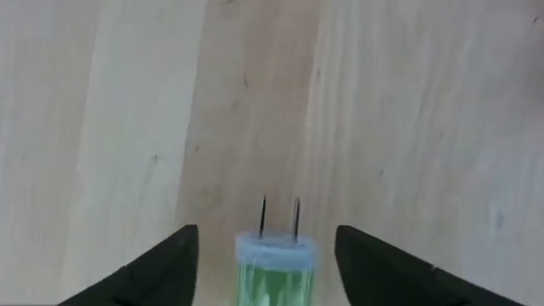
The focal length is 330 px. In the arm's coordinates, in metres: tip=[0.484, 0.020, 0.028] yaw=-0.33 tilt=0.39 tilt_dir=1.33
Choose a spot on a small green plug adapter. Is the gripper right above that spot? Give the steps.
Small green plug adapter: pixel (274, 291)
Going straight down, the gripper lands at: (263, 228)
Offset right in the picture ~ 0.002 m
Offset up in the picture ~ -0.019 m
Picture right, in the arm's axes = (cos(yaw), sin(yaw)) = (cos(-0.33), sin(-0.33)) = (0.946, -0.324)
Picture up, in the arm's axes = (-sin(yaw), cos(yaw)) = (0.324, 0.946)
Move = offset right * picture right + offset up * picture up = 0.002 * (0.946, -0.324) + (-0.019) * (0.324, 0.946) = (-0.004, -0.019) m
Target = tip + move = (0.484, 0.020) + (-0.004, -0.019) = (0.480, 0.001) m
Length of the move = sqrt((-0.004)**2 + (-0.019)**2) = 0.019 m
Lined up (within 0.02 m)? 0.019 < 0.02, so yes
